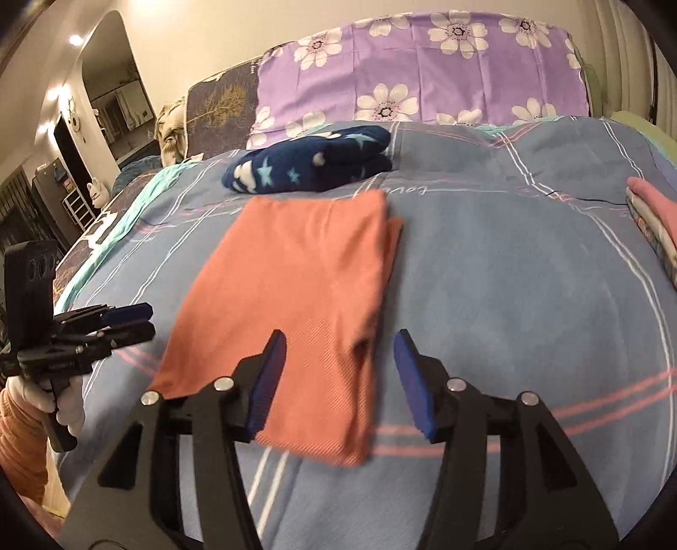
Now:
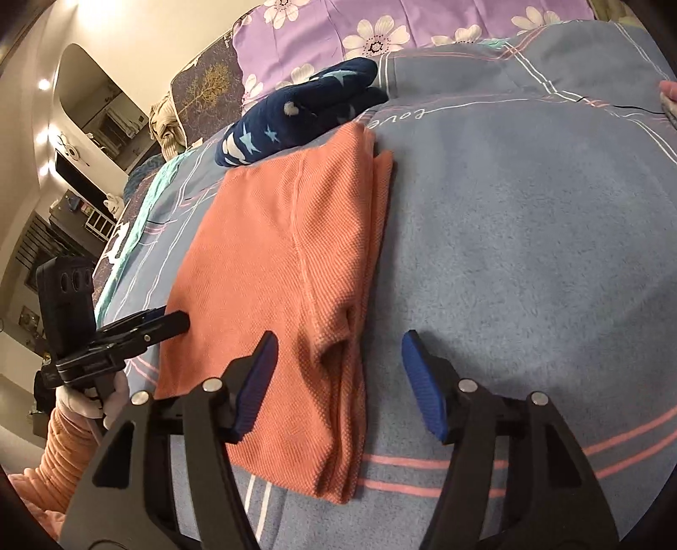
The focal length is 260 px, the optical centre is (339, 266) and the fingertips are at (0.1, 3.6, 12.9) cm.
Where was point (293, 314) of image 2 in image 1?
[323, 321]
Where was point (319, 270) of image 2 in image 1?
[347, 292]
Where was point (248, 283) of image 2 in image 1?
[275, 294]
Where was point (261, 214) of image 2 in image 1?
[290, 242]
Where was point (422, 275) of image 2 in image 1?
[417, 306]
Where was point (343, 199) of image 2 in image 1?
[369, 245]
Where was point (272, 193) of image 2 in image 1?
[300, 228]
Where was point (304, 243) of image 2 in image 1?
[334, 271]
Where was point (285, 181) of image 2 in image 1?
[314, 221]
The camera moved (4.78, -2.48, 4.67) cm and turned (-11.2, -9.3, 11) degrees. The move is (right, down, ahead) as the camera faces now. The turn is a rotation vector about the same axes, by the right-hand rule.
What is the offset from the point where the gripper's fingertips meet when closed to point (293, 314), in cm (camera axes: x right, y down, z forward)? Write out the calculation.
In image 1: (323, 321)
Lens distortion: small
Corrected for the turn = (323, 321) rotated by (11.2, 9.3, -11) degrees = (371, 268)
Disparity in x = 371 - 293 = 78 px
Pixels from centre = 371 - 339 = 32 px
Depth = (focal length × move right - pixels from centre × move ahead) / disparity = (260 × 4.78 - 32 × 4.67) / 78 = (1242.8 - 149.44) / 78 = 1093.36 / 78 = 14.0 cm
Right of the camera ≈ -2.6 cm
Down from the camera ≈ 2.7 cm
Offset = (right, down, depth) - fingertips = (-2.6, 2.7, 14.0) - (0.1, 3.6, 12.9) = (-2.7, -0.9, 1.1) cm
Is that point where the fingertips would close? maybe
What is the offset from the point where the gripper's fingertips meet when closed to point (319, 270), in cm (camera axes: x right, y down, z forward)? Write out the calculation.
In image 1: (347, 292)
Lens distortion: small
Corrected for the turn = (347, 292) rotated by (11.2, 9.3, -11) degrees = (390, 235)
Disparity in x = 390 - 319 = 71 px
Pixels from centre = 390 - 339 = 51 px
Depth = (focal length × move right - pixels from centre × move ahead) / disparity = (260 × 4.78 - 51 × 4.67) / 71 = (1242.8 - 238.17) / 71 = 1004.63 / 71 = 14.1 cm
Right of the camera = (x - centre x) × depth / focal length = (319 - 339) × 14.1 / 260 = -1.1 cm
Down from the camera = (y - centre y) × depth / focal length = (270 - 266) × 14.1 / 260 = 0.2 cm
Offset = (right, down, depth) - fingertips = (-1.1, 0.2, 14.1) - (0.1, 3.6, 12.9) = (-1.2, -3.4, 1.2) cm
Is that point where the fingertips would close? no
